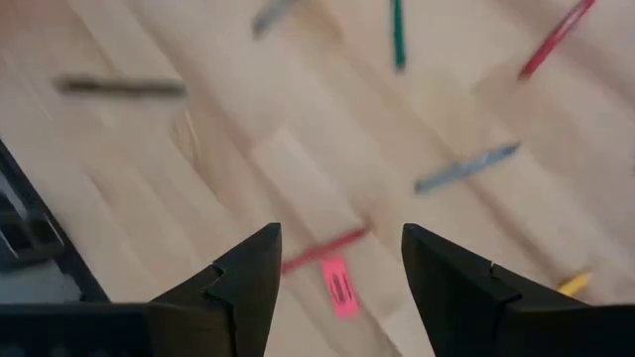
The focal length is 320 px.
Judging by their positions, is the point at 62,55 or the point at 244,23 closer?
the point at 244,23

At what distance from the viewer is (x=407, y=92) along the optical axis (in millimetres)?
276

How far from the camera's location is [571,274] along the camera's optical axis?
0.826 feet

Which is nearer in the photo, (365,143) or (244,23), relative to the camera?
(365,143)

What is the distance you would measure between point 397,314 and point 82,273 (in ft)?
1.000

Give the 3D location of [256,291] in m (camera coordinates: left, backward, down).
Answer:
(0.014, -0.075, 0.026)

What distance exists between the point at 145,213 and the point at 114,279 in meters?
0.072

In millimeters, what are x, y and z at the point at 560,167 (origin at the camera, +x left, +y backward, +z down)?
(-198, -256, -11)

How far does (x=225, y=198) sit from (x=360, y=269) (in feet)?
0.451

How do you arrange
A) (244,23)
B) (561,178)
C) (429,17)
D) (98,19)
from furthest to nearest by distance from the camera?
(98,19)
(244,23)
(429,17)
(561,178)

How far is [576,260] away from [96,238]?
1.412ft

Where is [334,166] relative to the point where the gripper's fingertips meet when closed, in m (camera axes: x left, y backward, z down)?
(-0.007, -0.175, -0.032)

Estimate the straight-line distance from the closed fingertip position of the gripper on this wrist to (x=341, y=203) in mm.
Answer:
173

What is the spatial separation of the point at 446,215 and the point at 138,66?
0.323 metres

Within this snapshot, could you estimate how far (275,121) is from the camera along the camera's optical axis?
0.963 ft

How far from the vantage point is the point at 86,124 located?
0.324 m

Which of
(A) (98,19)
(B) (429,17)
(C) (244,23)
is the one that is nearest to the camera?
(B) (429,17)

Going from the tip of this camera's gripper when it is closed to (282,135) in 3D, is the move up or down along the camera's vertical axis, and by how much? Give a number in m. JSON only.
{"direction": "up", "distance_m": 0.060}

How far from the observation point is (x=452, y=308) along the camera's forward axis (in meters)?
0.075

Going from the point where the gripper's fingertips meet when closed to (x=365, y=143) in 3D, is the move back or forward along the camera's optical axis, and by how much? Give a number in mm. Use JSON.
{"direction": "forward", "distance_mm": 171}

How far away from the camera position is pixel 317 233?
284mm

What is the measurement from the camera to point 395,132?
27.7cm

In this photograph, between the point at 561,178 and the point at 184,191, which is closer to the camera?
the point at 561,178

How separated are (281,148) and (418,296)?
8.52 inches

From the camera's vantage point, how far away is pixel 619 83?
25.2 cm

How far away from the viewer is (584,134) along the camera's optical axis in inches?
10.00

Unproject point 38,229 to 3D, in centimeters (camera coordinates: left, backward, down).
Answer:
(26.0, -29.9, 4.6)
